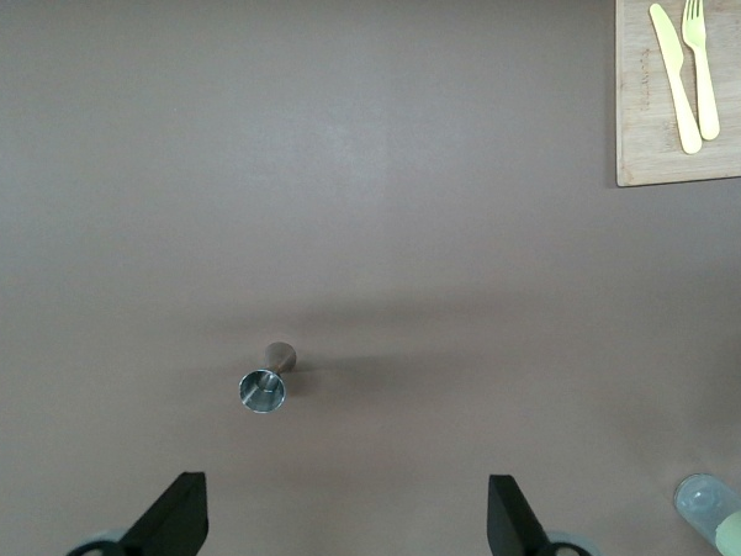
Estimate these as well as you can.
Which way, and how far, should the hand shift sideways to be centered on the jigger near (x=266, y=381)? 11.2 cm left
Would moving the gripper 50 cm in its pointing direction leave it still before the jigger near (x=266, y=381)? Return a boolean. false
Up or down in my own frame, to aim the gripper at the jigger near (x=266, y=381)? down
